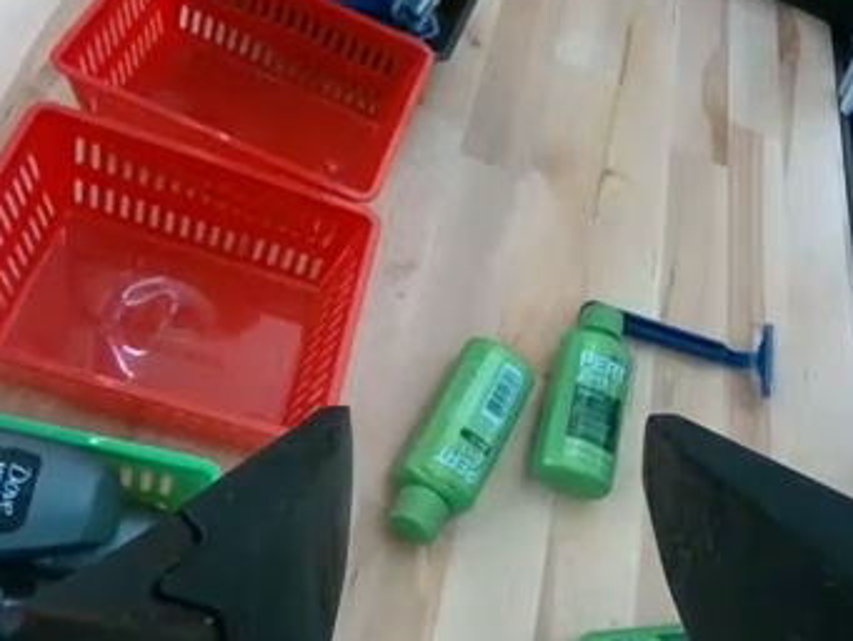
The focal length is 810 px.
Once the photo is flipped top to bottom, which side of the frame holds the green mini bottle at column 584, row 404, left or right? Return JSON.
=> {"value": "right"}
Swiping the green mini bottle at column 584, row 404 toward the gripper: right or left, from the camera's view? Return JSON.
=> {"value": "left"}
